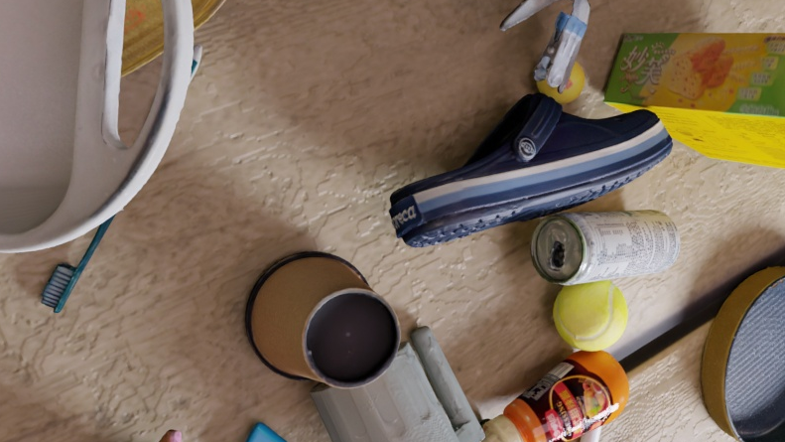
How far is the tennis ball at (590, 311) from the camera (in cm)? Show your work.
Edges: (552, 315), (628, 315)
True size across the line of sight ≈ 6.6 cm
Size in pixels = 628 - 552 = 76 px
Focal length ≈ 910 px
Depth = focal length * true size / size in pixels = 910 * 6.6 / 76 = 79.0 cm
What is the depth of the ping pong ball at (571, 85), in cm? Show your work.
Edges: (537, 91), (583, 69)
True size across the line of sight ≈ 4.2 cm
Size in pixels = sqrt((583 - 537)^2 + (91 - 69)^2) = 51 px
Depth = focal length * true size / size in pixels = 910 * 4.2 / 51 = 74.9 cm
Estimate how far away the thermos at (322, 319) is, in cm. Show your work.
Edges: (244, 324), (399, 324)
True size across the line of sight ≈ 10.4 cm
Size in pixels = 399 - 244 = 155 px
Depth = focal length * true size / size in pixels = 910 * 10.4 / 155 = 61.1 cm
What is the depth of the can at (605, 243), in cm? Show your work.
Edges: (530, 252), (679, 235)
True size across the line of sight ≈ 12.7 cm
Size in pixels = sqrt((679 - 530)^2 + (252 - 235)^2) = 150 px
Depth = focal length * true size / size in pixels = 910 * 12.7 / 150 = 77.0 cm
